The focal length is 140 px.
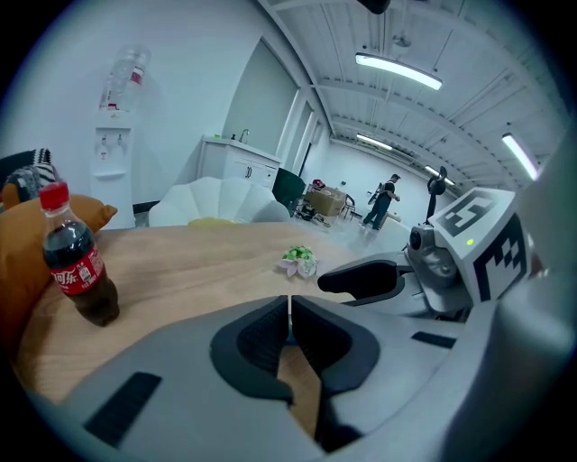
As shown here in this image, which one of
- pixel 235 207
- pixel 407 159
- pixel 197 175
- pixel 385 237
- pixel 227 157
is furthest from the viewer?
pixel 407 159

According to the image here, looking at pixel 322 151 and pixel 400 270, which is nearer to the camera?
pixel 400 270

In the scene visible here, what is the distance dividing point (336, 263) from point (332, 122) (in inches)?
188.63

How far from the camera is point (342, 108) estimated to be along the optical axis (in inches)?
109.65

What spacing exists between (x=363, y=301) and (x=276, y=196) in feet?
7.677

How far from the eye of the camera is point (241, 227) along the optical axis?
395mm

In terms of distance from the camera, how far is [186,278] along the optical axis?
0.184 metres

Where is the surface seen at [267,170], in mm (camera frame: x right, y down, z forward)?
(-278, -789, 1669)

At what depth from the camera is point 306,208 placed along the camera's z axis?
8.326 feet

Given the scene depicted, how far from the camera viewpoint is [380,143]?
3257 mm

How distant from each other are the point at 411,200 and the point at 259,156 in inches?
204.97

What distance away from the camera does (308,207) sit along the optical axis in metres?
2.561

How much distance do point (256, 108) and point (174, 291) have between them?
7.757ft

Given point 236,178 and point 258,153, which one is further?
point 258,153

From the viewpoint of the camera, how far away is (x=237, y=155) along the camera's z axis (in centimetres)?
116.0

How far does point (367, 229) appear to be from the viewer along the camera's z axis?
10.940ft

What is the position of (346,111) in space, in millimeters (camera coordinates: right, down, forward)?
(1575, -3253, 2833)

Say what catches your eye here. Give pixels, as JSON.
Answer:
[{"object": "cola bottle", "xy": [77, 271]}]
